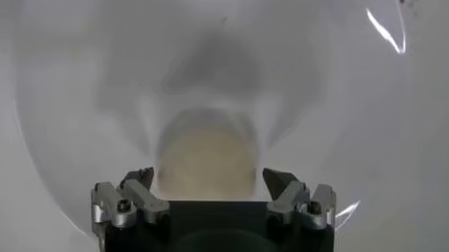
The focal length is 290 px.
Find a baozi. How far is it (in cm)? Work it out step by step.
Pixel: (205, 157)
Opposite edges: (157, 154), (259, 154)
Size in pixels = 259 - 157 = 102 px
True size: about 9.0 cm
Distance = focal length * true size / size in pixels = 290 * 9.0 / 102 = 25.6 cm
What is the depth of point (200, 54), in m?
0.242
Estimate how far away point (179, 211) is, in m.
0.154
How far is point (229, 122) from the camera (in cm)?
25.2
